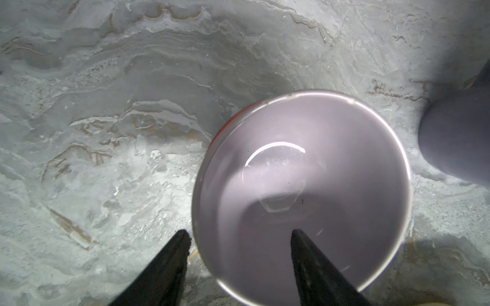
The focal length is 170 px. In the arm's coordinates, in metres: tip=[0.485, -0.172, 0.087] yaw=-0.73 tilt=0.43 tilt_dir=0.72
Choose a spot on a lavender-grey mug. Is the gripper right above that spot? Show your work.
Lavender-grey mug: at (305, 164)
Going straight down, the gripper lands at: (235, 195)
Offset right in the image ≈ 0.054 m
Offset up in the image ≈ 0.033 m
Image right, in the arm's axes = (cos(yaw), sin(yaw)) = (cos(-0.73), sin(-0.73)) = (0.745, -0.667)
Image up, in the arm's axes = (-sin(yaw), cos(yaw)) = (0.667, 0.745)
Move = offset right · image right + offset up · image up = 0.054 · (0.745, -0.667) + 0.033 · (0.667, 0.745) = (0.062, -0.011) m
Target = tip + move = (0.485, -0.172) + (0.062, -0.011) = (0.547, -0.183) m
Length of the move = √(0.062² + (-0.011)²) = 0.063 m
Lined up (within 0.02 m)? 0.063 ≥ 0.02, so no
